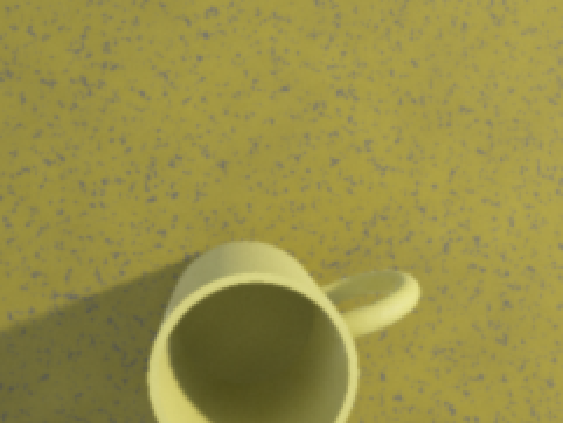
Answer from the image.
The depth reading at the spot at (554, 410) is 37.2 cm.
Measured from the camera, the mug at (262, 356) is 35.4 cm away.
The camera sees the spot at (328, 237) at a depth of 35.7 cm.
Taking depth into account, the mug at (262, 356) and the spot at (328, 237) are 6.6 cm apart.
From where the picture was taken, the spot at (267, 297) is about 35.3 cm away.
